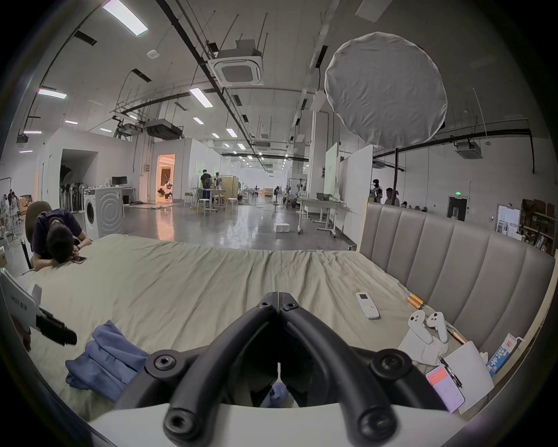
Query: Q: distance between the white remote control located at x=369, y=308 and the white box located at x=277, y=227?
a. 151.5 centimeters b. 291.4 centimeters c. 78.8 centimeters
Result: b
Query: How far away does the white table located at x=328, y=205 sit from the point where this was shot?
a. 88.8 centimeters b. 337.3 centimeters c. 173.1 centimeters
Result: b
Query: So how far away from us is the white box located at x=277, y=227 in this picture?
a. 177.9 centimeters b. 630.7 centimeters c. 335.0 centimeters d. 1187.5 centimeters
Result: c
